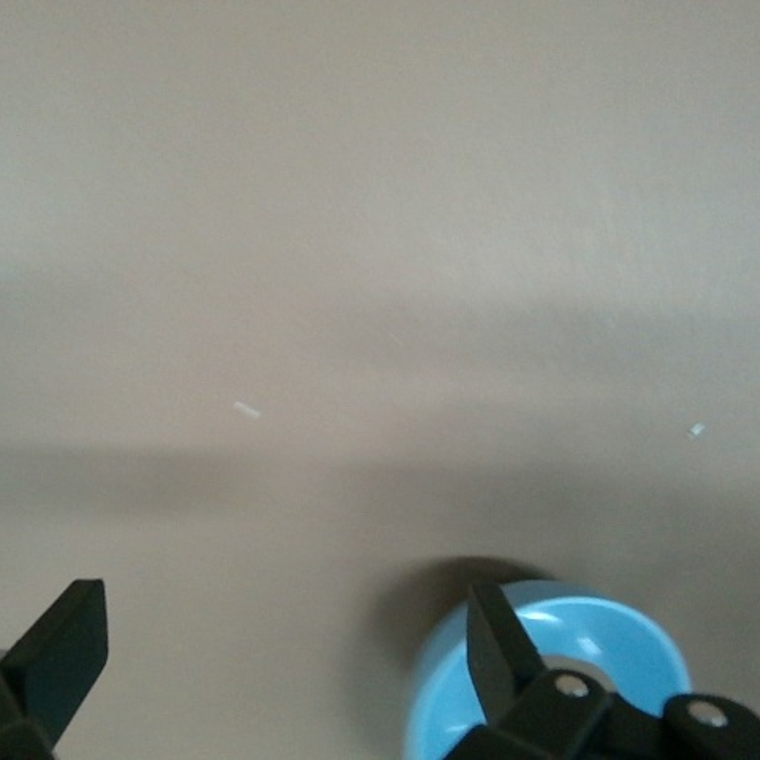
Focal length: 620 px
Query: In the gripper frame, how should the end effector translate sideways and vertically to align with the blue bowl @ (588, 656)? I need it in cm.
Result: Right by 14.0 cm; down by 8.3 cm.
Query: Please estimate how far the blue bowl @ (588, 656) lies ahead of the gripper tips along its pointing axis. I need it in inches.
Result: Approximately 5.1 in.
